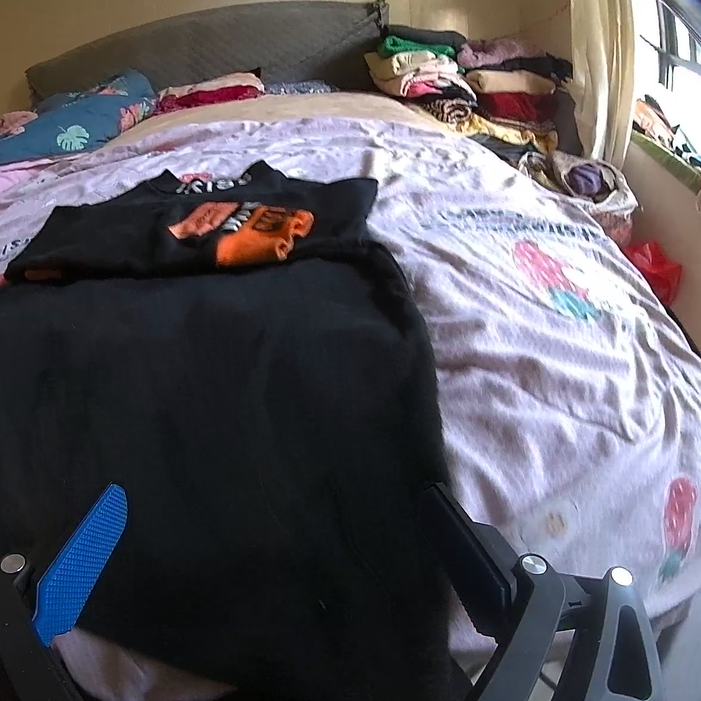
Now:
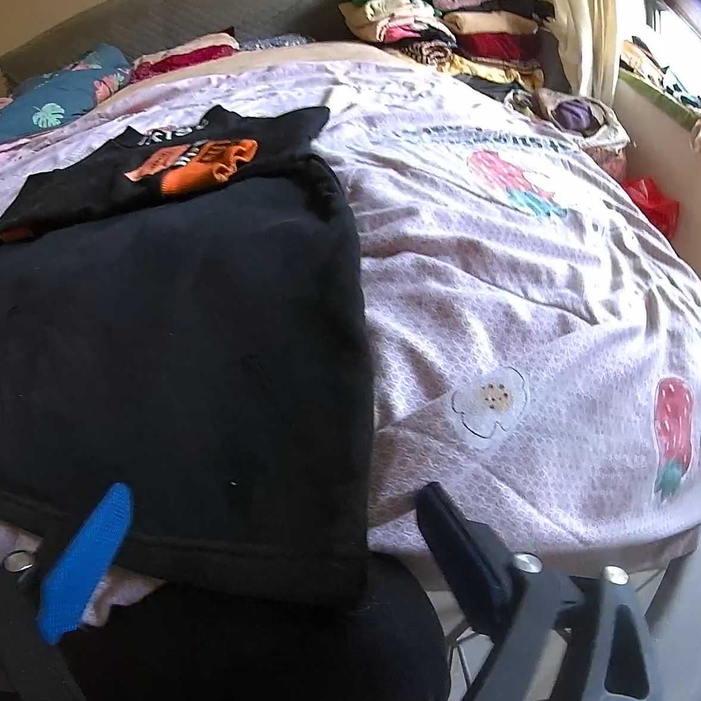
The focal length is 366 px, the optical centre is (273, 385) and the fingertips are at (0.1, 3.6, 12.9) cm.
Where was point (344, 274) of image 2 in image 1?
[425, 396]
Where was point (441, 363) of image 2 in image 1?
[505, 488]
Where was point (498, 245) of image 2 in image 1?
[550, 361]
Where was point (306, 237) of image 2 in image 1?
[386, 349]
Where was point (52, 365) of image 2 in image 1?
[97, 452]
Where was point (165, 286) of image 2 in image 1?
[232, 384]
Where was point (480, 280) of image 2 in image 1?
[535, 399]
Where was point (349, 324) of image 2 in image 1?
[432, 453]
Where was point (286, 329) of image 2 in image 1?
[369, 452]
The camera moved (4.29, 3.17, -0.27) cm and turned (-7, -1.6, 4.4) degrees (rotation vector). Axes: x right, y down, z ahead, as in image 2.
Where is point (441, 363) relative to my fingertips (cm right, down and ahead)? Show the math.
In image 1: (505, 488)
Lens distortion: too large to triangulate
Depth by eye ≈ 14.3 cm
Right of the camera ≈ 7.1 cm
Down from the camera ≈ -0.9 cm
From the fingertips = (right, down, depth) - fingertips = (7.1, -0.9, 14.3) - (0.1, 3.6, 12.9) = (7.0, -4.5, 1.4) cm
Between the fingers? no
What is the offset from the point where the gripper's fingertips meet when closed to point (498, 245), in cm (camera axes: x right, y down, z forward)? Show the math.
In image 1: (550, 361)
Lens distortion: too large to triangulate
Depth by eye ≈ 17.0 cm
Right of the camera ≈ 13.0 cm
Down from the camera ≈ -8.0 cm
From the fingertips = (right, down, depth) - fingertips = (13.0, -8.0, 17.0) - (0.1, 3.6, 12.9) = (12.9, -11.6, 4.1) cm
Between the fingers? no
